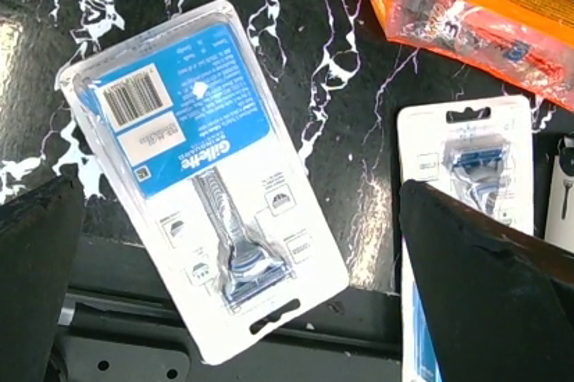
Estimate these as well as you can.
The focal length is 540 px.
Is it true that the blister card at pixel (174,109) is anywhere but the right half of the image?
yes
If the goal is to get the orange pouch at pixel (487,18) farther from the photo's vertical midline, should I tap its left or right side?
left
Scrolling through this picture from its upper end, which of the blister card at pixel (174,109) or the orange pouch do you come across first?
the orange pouch
If a pointer landed on the orange pouch when it was meant for the blister card at pixel (174,109), which direction would correct it, right or left?
left
Suppose the gripper picks items starting from the bottom of the frame and working up. Which of the orange pouch or the blister card at pixel (174,109) does it pick second?
the orange pouch
